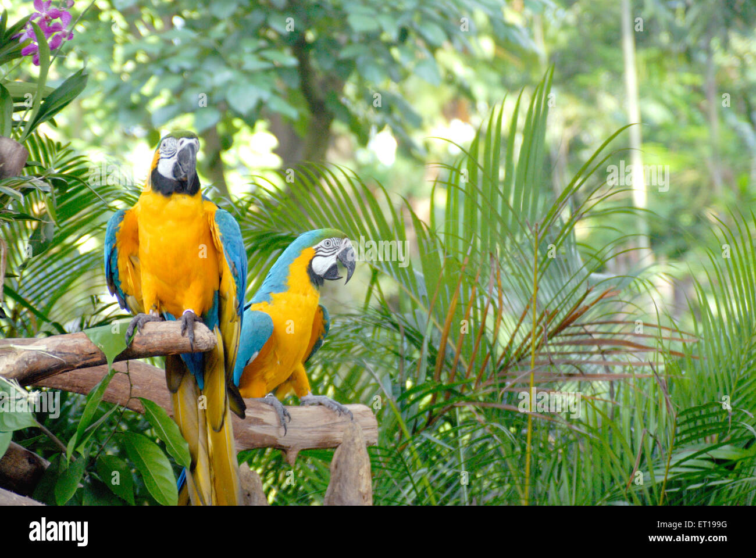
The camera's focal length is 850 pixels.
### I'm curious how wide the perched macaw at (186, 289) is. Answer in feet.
The perched macaw at (186, 289): about 0.7 feet.

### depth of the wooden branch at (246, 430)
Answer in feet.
I'd say 5.7 feet.

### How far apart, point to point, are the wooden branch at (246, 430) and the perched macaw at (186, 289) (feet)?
roughly 1.1 feet

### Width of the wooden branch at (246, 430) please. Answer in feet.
Just about 0.3 feet.

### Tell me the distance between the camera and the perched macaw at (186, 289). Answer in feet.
I'd estimate 5.3 feet.

